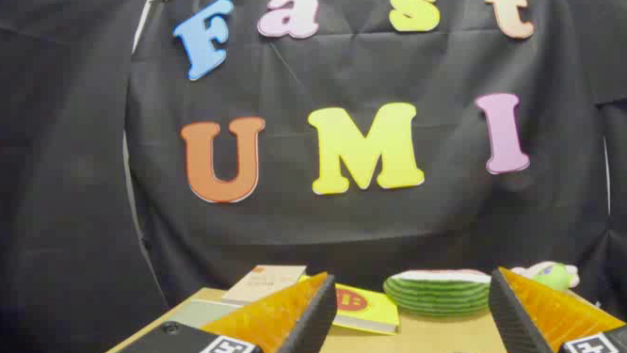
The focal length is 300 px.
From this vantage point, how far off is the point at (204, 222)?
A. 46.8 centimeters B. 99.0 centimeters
B.
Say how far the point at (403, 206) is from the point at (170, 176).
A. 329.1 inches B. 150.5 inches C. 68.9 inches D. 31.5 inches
D.
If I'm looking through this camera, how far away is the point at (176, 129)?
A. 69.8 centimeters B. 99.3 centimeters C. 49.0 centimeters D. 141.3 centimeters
B.
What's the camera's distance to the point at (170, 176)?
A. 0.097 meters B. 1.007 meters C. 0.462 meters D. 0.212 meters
B.
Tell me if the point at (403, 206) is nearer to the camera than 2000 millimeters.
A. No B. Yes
B.
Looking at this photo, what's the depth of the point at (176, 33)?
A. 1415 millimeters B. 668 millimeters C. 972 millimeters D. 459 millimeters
C.
